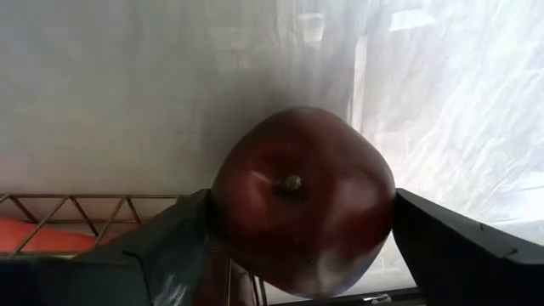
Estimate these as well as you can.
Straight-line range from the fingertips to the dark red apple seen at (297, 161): 0.03 m.
